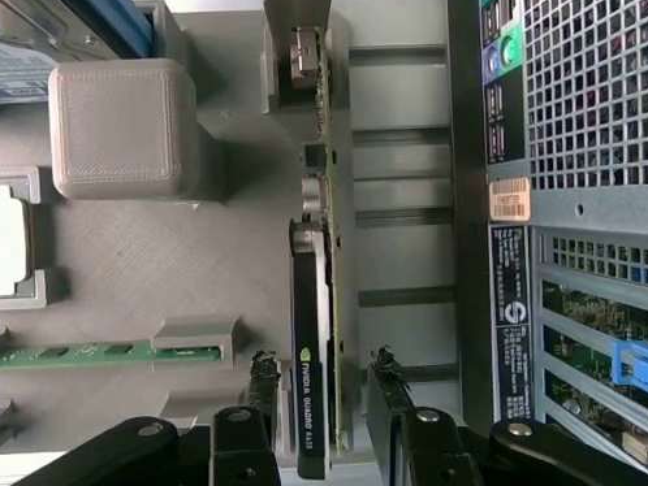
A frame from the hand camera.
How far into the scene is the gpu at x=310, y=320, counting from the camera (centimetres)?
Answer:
About 17.4 centimetres.
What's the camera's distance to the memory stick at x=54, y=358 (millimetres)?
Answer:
About 220 millimetres.
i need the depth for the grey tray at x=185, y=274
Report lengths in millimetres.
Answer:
About 244 millimetres.
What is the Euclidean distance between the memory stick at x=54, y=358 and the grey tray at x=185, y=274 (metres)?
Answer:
About 0.067 metres.
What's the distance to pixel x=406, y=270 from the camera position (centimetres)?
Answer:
About 25.8 centimetres.
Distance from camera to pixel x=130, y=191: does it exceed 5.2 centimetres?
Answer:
Yes.
